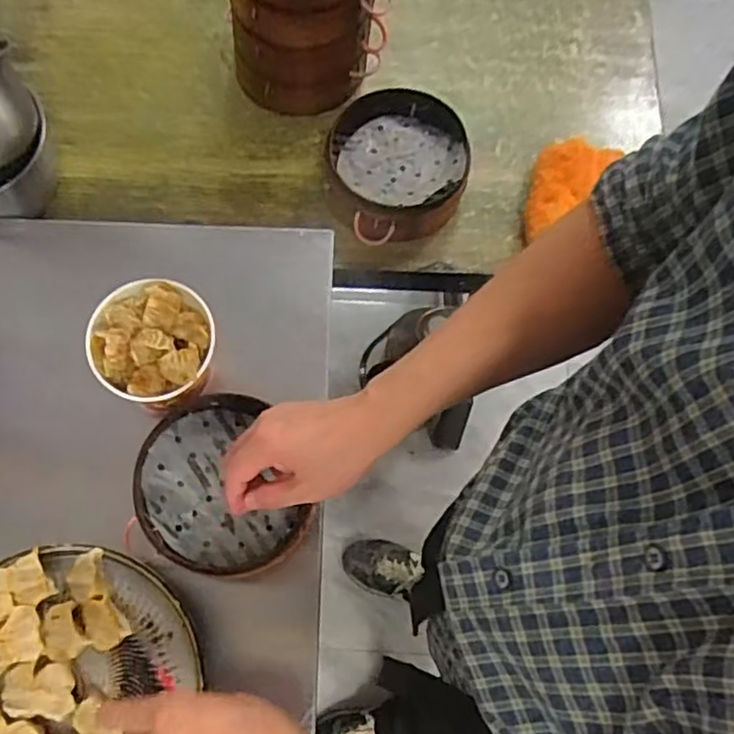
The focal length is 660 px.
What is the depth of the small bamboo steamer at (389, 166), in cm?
80.1
